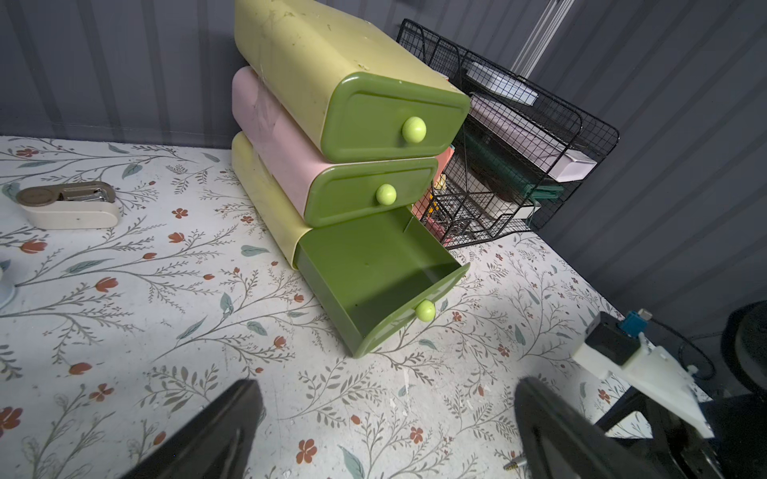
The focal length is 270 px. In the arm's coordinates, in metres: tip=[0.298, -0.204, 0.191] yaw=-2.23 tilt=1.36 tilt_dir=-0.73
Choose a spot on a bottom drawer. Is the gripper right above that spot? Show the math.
Bottom drawer: at (374, 270)
Going straight down, the gripper lands: below the image
Offset right in the image ~ 0.042 m
Offset up in the image ~ 0.222 m
Image right, in the arm's axes = (cos(yaw), sin(yaw)) = (cos(-2.23), sin(-2.23)) = (-0.612, -0.790)
Image up, in the arm's axes = (-sin(yaw), cos(yaw)) = (0.790, -0.612)
Move = offset right * image right + offset up * image up = 0.042 * (-0.612, -0.790) + 0.222 * (0.790, -0.612) = (0.150, -0.169) m
Goal = tip + move = (0.298, -0.204) + (0.150, -0.169) = (0.448, -0.373) m
Distance to move = sqrt(0.150**2 + (-0.169)**2) = 0.226 m
Lined up (within 0.02 m)? 0.226 >= 0.02, so no
